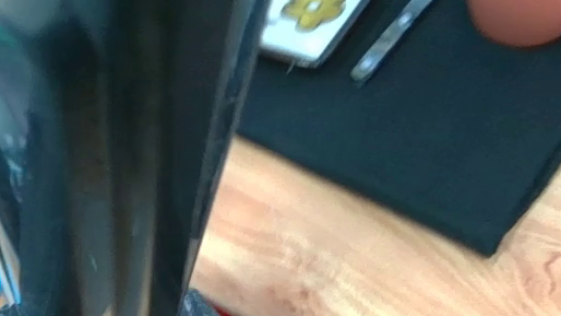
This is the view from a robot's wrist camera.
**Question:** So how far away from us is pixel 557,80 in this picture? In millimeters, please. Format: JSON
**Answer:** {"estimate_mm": 482}

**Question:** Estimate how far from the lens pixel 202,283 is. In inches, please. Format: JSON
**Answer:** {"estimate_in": 16.8}

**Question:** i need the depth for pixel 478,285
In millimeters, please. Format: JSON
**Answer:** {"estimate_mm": 416}

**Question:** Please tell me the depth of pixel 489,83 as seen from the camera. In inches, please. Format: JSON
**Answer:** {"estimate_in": 19.1}

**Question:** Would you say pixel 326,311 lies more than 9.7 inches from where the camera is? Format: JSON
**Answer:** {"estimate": true}

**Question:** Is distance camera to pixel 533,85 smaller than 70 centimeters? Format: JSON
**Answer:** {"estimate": true}

